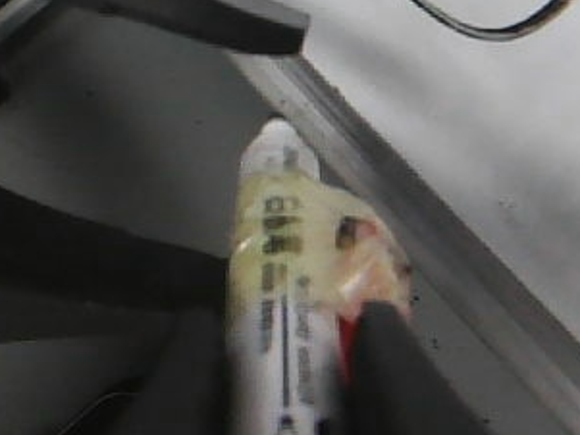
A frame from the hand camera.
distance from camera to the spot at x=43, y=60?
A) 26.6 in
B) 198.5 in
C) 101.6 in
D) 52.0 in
D
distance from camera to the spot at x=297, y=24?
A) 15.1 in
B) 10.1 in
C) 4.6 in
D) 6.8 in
D
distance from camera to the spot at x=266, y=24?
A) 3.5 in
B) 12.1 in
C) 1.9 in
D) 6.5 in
D
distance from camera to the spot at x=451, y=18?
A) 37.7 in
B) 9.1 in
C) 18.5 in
B
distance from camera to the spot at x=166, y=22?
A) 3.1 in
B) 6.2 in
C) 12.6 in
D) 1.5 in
B
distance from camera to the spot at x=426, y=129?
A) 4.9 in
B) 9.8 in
B
